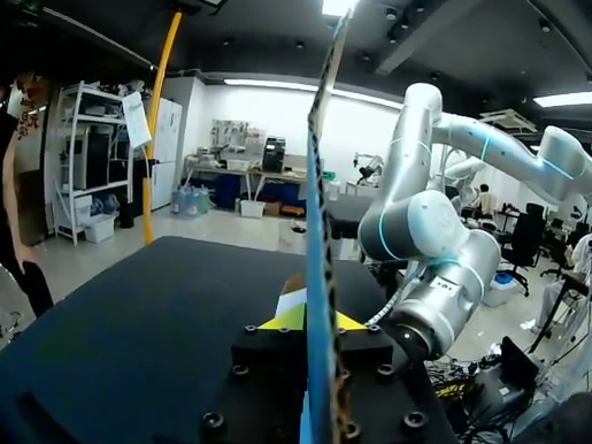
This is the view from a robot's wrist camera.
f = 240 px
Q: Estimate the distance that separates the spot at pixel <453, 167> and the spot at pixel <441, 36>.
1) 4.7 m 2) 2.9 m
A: 2) 2.9 m
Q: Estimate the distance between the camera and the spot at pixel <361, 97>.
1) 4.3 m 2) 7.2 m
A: 1) 4.3 m
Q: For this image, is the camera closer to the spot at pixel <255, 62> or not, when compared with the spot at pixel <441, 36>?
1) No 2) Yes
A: 1) No
